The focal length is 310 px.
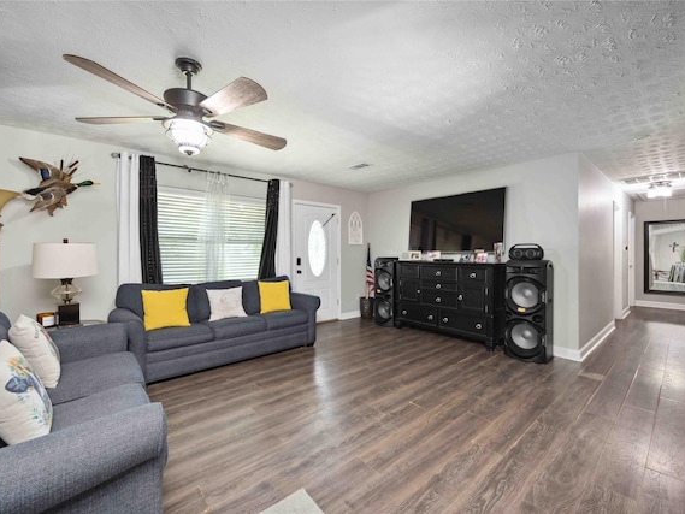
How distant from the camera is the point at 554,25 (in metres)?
1.63

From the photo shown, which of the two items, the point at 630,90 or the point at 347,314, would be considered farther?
the point at 347,314

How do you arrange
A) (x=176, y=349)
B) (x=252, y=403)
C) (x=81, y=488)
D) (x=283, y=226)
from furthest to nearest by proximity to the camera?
(x=283, y=226), (x=176, y=349), (x=252, y=403), (x=81, y=488)

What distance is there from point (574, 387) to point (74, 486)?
360 centimetres

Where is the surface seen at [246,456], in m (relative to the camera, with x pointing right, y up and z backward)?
(-0.59, -1.23, -1.89)

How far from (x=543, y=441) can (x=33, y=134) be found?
5159 mm

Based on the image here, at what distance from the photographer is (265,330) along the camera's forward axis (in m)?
3.64

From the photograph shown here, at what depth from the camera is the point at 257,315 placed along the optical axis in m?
3.79

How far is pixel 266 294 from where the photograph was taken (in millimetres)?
4072

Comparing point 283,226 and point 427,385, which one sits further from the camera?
point 283,226

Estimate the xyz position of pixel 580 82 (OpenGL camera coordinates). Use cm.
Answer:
(166, 121, -214)

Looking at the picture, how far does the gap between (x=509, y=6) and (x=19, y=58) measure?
9.37 feet

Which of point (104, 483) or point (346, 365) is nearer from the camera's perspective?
point (104, 483)

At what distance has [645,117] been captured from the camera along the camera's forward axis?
2.62m

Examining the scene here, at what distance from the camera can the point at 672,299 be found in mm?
6577

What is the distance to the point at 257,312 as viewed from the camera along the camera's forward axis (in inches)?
158

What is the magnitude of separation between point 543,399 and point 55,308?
4811mm

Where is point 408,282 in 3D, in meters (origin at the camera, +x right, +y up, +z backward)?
(1.06, -0.40, -4.92)

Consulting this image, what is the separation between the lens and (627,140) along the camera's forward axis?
10.3 ft

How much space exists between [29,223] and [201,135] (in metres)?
2.47

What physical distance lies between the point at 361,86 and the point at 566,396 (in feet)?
10.1

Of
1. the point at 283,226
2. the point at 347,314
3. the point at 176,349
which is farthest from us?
the point at 347,314

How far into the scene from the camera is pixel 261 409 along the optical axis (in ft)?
7.99
